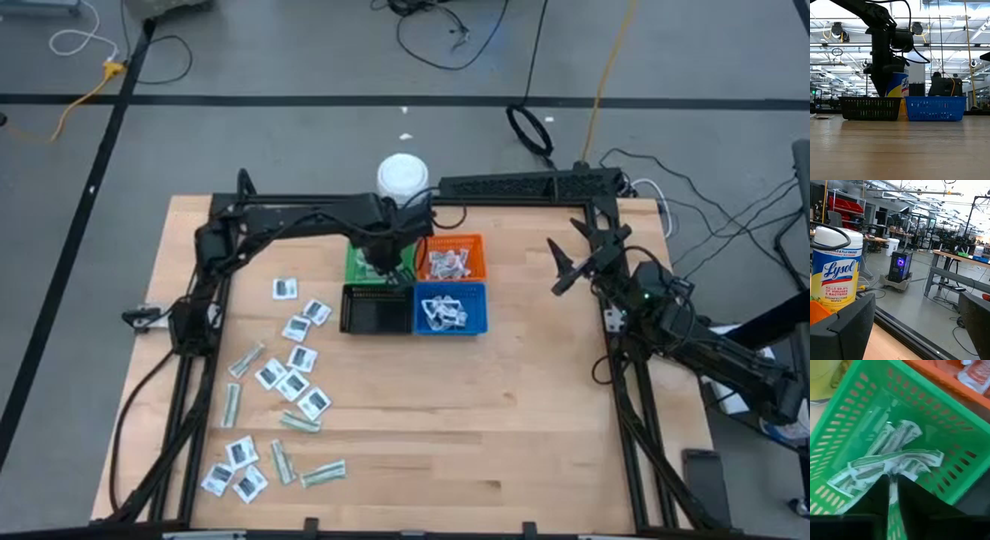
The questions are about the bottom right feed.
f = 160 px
**Question:** Tell me the along-axis distance from the gripper's tips to the green bin at (850, 419). (Unit: meters) Roughly is fine. Format: JSON
**Answer:** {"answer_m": 0.06}

**Question:** The green bin at (850, 419), left of the hand or right of it? Format: JSON
**Answer:** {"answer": "left"}

